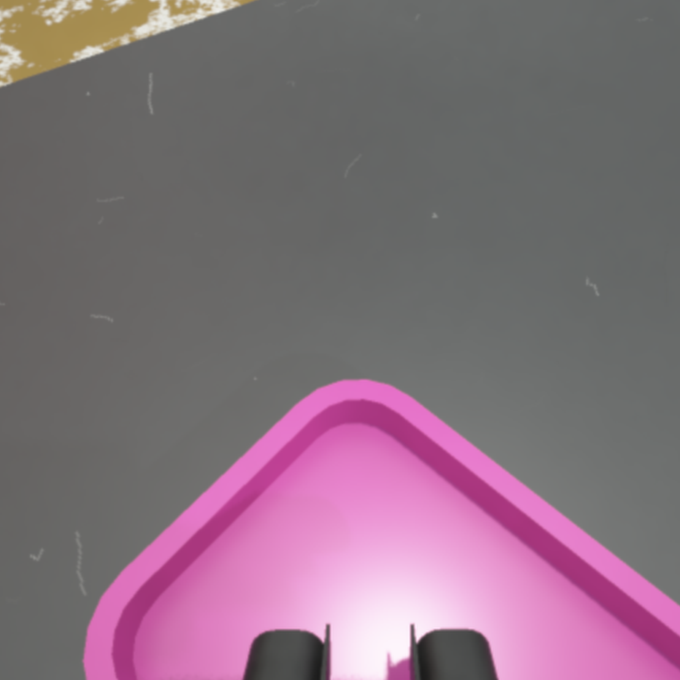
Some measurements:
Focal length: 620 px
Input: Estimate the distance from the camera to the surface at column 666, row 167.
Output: Approximately 0.221 m.
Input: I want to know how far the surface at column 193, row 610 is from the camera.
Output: Somewhere near 0.143 m.
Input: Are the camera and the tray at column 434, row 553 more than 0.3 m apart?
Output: no
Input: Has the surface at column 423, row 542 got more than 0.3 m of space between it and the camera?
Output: no
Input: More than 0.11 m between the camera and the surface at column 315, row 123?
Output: yes
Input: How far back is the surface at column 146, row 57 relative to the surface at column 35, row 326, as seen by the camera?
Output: Estimated 0.065 m.
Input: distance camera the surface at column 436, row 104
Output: About 0.239 m.
